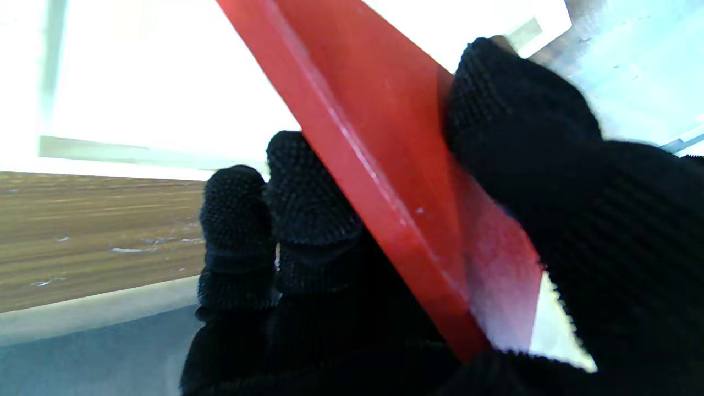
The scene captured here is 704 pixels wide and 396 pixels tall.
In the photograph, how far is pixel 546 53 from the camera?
162 mm

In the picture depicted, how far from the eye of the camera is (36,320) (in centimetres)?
28.0

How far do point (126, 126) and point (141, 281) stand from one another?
0.244 meters

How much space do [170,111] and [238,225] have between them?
48 mm

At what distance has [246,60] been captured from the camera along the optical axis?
3.79 inches

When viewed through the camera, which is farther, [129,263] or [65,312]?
[65,312]

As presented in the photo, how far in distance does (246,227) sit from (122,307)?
350 mm

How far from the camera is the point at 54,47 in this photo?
0.071 m

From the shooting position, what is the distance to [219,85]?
10.1 centimetres

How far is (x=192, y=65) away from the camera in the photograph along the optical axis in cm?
9.1

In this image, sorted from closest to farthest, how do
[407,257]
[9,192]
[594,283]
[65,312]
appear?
[594,283]
[407,257]
[9,192]
[65,312]

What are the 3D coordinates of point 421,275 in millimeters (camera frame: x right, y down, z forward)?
(15, 19, 71)

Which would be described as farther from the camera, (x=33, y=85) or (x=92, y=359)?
(x=92, y=359)

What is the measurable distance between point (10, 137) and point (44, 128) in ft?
0.034

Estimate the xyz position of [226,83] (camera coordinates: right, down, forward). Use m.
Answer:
(-0.045, -0.038, 0.101)

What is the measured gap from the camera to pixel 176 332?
0.362 meters

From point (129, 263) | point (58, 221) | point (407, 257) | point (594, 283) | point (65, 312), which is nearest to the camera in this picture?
point (594, 283)

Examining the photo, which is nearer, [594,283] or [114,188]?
[594,283]

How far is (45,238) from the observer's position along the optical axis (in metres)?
0.160

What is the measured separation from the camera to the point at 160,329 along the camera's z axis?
0.356m

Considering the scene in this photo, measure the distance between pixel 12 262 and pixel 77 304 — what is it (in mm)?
145

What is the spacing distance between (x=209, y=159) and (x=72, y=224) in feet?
0.296

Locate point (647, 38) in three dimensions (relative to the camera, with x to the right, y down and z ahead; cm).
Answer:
(18.0, -9.8, 18.4)
